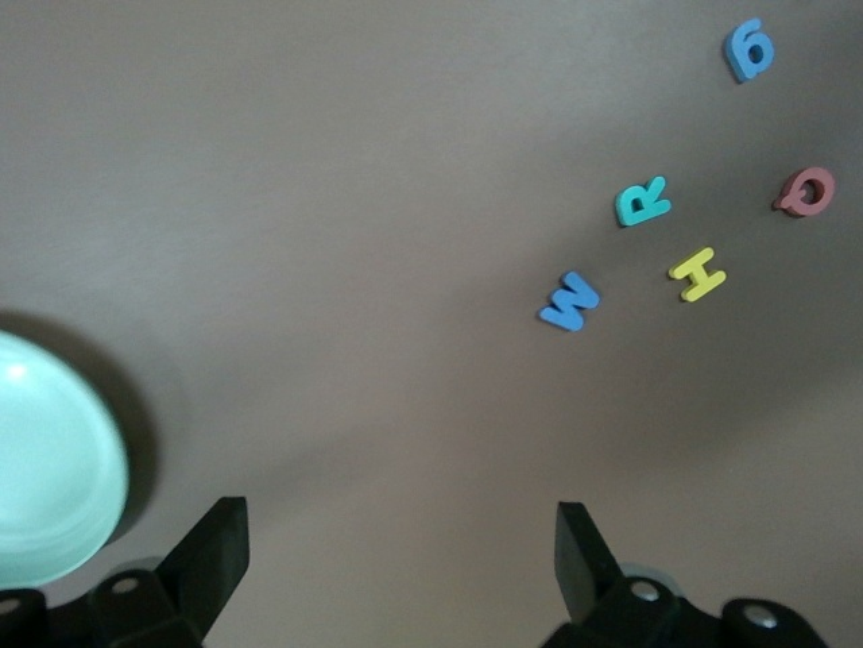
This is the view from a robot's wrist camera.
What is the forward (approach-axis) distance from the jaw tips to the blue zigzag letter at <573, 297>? 8.3 in
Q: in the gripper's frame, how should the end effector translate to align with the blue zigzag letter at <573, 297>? right: 4.2 in and up: 2.6 in
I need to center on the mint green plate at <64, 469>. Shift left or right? left
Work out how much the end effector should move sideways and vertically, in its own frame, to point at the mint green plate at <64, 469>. left: 10.2 in and down: 2.2 in
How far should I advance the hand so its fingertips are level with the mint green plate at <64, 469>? 8.1 in
